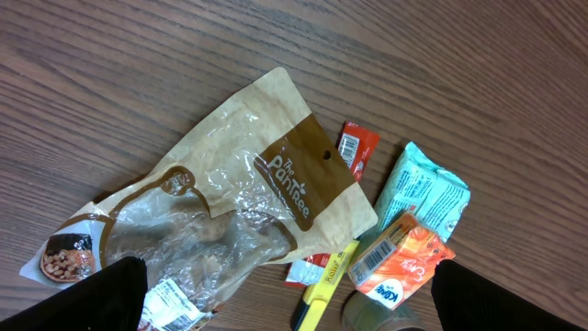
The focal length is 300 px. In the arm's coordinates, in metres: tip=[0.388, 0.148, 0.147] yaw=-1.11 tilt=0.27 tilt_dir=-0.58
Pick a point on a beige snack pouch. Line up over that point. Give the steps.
Beige snack pouch: pixel (248, 200)
Spot straight below the gripper: (251, 163)
Error right in the picture ≈ -0.004 m
Error up in the picture ≈ -0.029 m
Picture right, in the arm's axes = (cos(yaw), sin(yaw)) = (cos(-1.11), sin(-1.11)) = (0.445, -0.896)
Picture up, in the arm's axes = (-sin(yaw), cos(yaw)) = (0.896, 0.445)
Move = error right × picture right + error up × picture up = -0.004 × (0.445, -0.896) + (-0.029) × (0.896, 0.445) = (-0.028, -0.009) m
Goal = tip + move = (0.388, 0.148) + (-0.028, -0.009) = (0.360, 0.139) m
Distance to move = √((-0.028)² + (-0.009)²) = 0.029 m
Lined up already (within 0.02 m)? 0.029 ≥ 0.02, so no
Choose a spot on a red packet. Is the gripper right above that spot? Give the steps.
Red packet: pixel (358, 142)
Spot straight below the gripper: (251, 163)
Error right in the picture ≈ 0.089 m
Error up in the picture ≈ 0.007 m
Picture right, in the arm's axes = (cos(yaw), sin(yaw)) = (cos(-1.11), sin(-1.11)) = (0.445, -0.896)
Picture up, in the arm's axes = (-sin(yaw), cos(yaw)) = (0.896, 0.445)
Move = error right × picture right + error up × picture up = 0.089 × (0.445, -0.896) + 0.007 × (0.896, 0.445) = (0.046, -0.077) m
Goal = tip + move = (0.388, 0.148) + (0.046, -0.077) = (0.434, 0.071) m
Distance to move = √(0.046² + (-0.077)²) = 0.090 m
Lined up (within 0.02 m)? 0.090 ≥ 0.02, so no
